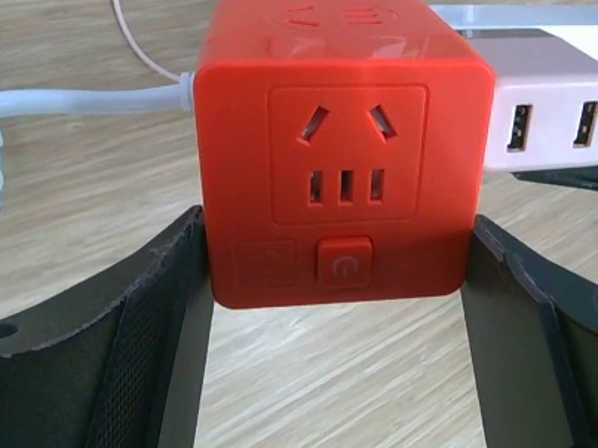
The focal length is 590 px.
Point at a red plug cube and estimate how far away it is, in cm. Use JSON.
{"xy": [343, 107], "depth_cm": 10.9}
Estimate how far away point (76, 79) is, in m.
0.286
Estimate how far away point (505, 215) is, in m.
0.456
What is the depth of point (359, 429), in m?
0.365
